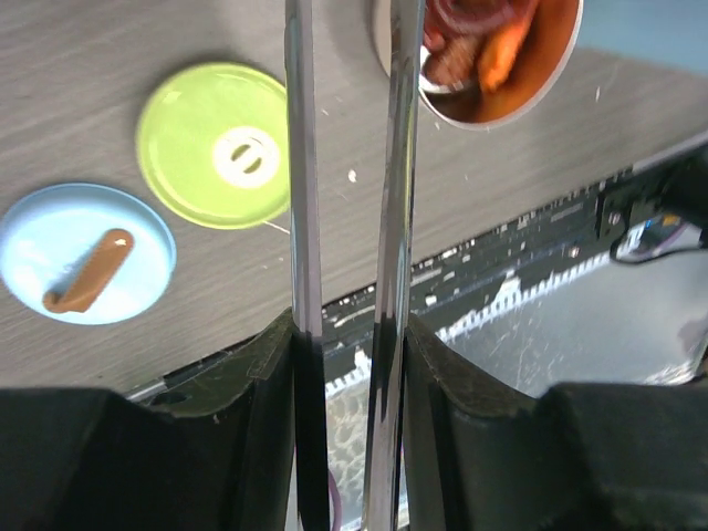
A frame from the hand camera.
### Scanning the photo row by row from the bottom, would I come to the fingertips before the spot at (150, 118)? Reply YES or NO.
YES.

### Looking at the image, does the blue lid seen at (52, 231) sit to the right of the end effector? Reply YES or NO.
NO.

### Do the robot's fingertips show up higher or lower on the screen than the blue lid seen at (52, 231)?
Lower.

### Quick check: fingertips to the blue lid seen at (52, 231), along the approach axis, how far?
Approximately 4.3 inches.

